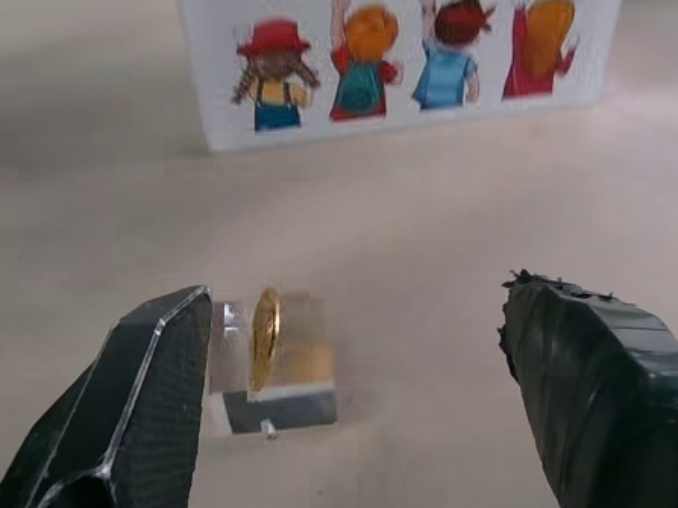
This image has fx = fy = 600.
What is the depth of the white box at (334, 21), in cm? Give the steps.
Actual size ~ 15.9 cm
Edge pixels: (182, 21), (615, 21)
Size in the image = 615 - 182 = 433 px
Depth = focal length * actual size / size in the image = 600 * 15.9 / 433 = 22.0 cm
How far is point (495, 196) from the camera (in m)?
0.202
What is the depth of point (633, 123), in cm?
22.6
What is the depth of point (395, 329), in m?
0.164
